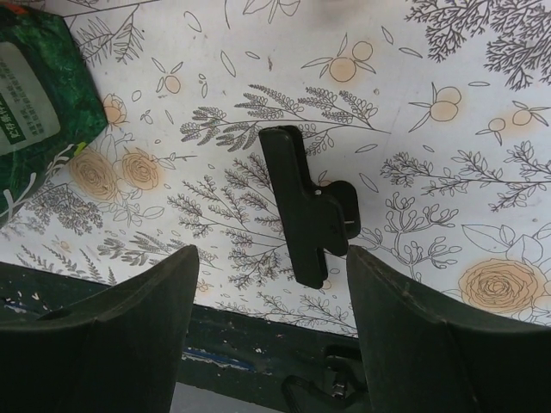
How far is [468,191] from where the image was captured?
6.33 inches

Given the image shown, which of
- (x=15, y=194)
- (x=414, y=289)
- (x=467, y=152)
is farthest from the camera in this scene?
(x=15, y=194)

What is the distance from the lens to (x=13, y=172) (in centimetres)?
16.7

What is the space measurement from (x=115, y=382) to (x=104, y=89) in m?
0.17

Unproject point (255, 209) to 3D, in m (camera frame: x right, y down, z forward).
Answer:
(-0.012, 0.000, 0.204)

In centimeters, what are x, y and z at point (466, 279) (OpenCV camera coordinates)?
(10.5, 3.8, 18.5)

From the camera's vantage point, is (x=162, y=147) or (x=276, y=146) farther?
(x=162, y=147)

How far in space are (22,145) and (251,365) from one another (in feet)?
0.77

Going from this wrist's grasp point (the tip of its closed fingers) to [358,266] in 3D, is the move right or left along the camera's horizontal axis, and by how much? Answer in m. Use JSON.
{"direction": "right", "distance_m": 0.032}

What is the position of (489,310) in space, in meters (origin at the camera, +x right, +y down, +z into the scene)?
(0.122, 0.057, 0.191)

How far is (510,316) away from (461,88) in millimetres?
133

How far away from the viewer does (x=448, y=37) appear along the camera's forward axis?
0.435 feet

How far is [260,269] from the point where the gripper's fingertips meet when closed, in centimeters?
8.3

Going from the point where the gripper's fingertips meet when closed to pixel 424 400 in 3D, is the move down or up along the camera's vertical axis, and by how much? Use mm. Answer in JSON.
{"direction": "down", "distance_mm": 23}

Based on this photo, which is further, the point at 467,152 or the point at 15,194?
the point at 15,194

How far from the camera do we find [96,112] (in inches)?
7.68

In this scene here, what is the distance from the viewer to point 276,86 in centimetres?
16.3

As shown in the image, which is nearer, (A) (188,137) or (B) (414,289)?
(B) (414,289)

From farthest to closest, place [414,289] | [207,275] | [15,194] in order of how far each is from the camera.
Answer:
[207,275] → [15,194] → [414,289]

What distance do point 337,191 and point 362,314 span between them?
69 mm

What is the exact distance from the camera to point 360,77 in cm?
15.0

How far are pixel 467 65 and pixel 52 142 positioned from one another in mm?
202

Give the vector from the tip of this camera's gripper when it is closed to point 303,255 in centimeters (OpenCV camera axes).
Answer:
(1.8, 0.7, 5.1)

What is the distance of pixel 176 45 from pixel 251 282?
154 mm

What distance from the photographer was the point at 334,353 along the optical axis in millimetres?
248

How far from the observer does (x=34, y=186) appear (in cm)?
18.7

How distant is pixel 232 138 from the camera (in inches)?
7.27
